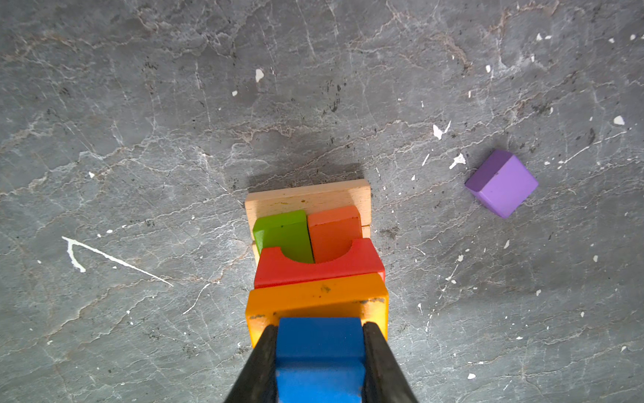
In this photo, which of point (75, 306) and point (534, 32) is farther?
point (75, 306)

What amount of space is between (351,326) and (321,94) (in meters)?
0.112

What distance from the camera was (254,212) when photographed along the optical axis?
0.147m

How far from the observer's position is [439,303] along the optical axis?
0.205 m

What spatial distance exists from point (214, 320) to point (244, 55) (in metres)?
0.170

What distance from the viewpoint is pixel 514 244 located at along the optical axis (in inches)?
7.54

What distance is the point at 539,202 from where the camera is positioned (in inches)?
7.14

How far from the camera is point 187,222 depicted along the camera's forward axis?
161 mm

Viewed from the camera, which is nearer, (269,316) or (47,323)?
(269,316)

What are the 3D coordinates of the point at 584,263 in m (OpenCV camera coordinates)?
(0.216, 0.048, 0.205)

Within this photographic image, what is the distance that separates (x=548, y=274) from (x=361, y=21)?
232mm

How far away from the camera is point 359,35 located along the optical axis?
0.134 metres

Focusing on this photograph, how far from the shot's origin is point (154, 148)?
143 millimetres

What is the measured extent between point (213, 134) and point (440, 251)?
6.80 inches

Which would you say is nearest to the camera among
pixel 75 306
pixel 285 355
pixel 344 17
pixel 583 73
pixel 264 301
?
pixel 285 355

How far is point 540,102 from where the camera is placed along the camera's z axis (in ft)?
0.511

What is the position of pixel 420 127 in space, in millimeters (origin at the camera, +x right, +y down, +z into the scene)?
(61, -43, 154)

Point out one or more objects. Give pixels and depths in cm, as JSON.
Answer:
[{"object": "blue block", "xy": [319, 361], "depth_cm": 8.2}]
